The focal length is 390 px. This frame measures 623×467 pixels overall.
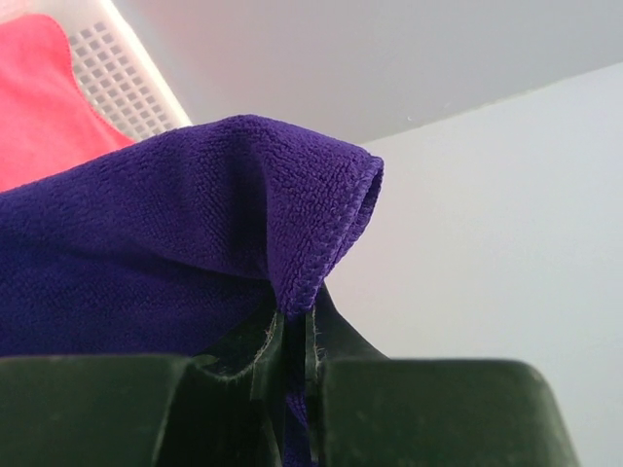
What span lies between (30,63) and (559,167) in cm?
45.5

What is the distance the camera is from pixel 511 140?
0.398 m

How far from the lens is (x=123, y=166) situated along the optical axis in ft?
0.421

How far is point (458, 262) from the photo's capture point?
345 millimetres

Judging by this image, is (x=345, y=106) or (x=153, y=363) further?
(x=345, y=106)

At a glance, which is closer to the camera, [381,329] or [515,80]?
[381,329]

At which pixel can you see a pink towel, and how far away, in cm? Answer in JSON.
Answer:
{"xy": [34, 97], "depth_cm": 28.5}

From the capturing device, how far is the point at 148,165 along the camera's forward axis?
12.6 centimetres

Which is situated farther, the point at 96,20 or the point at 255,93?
the point at 255,93

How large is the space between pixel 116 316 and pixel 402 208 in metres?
0.317

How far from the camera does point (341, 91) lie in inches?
16.79

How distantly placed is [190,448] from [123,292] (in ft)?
0.385

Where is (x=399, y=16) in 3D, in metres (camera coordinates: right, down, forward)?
(0.082, -0.211, 0.364)

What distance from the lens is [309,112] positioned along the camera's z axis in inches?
17.54

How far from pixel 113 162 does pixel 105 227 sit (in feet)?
0.072

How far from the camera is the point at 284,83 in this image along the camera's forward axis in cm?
41.6

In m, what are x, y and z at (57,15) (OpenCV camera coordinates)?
(-0.211, -0.183, 0.315)

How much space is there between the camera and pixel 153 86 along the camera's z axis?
38.1cm

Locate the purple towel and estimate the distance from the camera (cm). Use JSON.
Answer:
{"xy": [146, 243], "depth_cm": 13.0}
